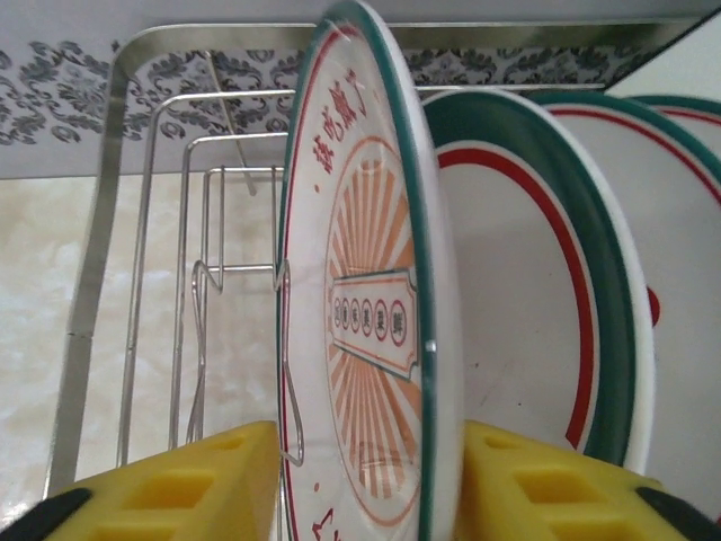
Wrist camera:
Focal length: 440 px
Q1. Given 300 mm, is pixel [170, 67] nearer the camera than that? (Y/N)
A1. Y.

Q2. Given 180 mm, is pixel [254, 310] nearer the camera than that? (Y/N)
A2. N.

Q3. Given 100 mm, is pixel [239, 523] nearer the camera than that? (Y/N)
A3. Y.

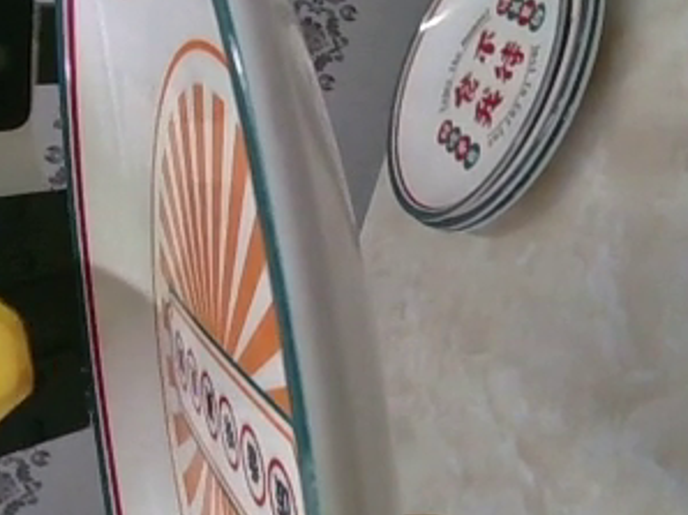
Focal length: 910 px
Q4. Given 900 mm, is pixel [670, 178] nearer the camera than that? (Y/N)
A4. Y.

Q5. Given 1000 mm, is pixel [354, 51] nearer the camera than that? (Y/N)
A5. Y.

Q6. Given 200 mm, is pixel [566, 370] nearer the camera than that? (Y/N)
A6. N.

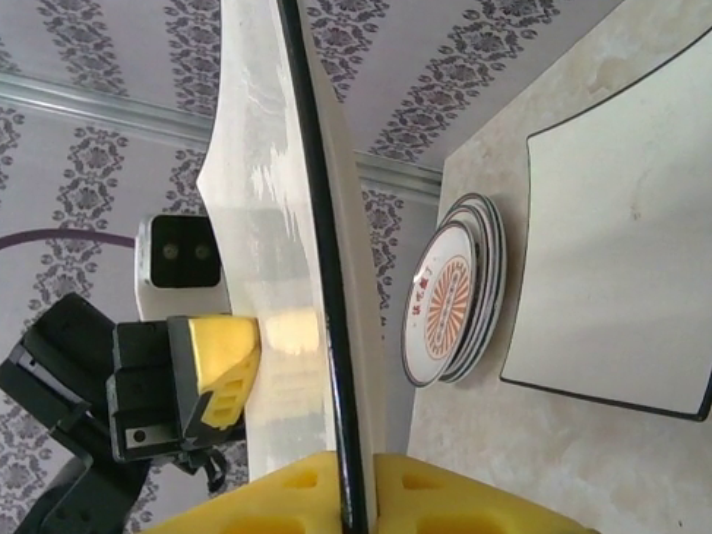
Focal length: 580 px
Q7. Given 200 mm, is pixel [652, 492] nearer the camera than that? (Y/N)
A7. N.

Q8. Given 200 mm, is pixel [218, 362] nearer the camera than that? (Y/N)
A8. N.

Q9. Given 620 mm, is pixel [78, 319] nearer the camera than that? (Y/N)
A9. Y.

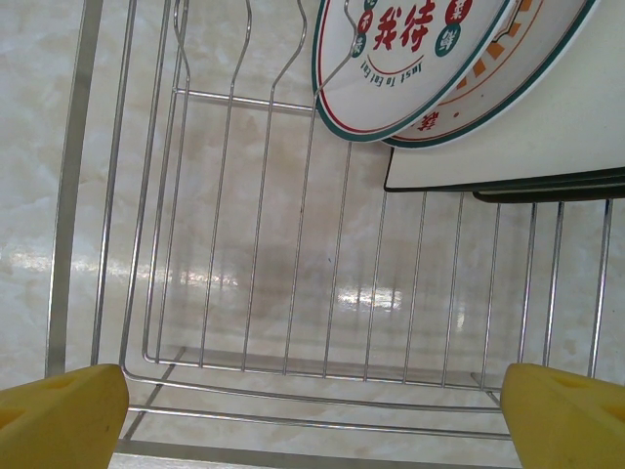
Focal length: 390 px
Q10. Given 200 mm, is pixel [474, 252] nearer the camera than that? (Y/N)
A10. N.

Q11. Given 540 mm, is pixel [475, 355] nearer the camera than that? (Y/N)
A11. Y.

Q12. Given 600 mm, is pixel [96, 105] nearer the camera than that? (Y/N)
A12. Y.

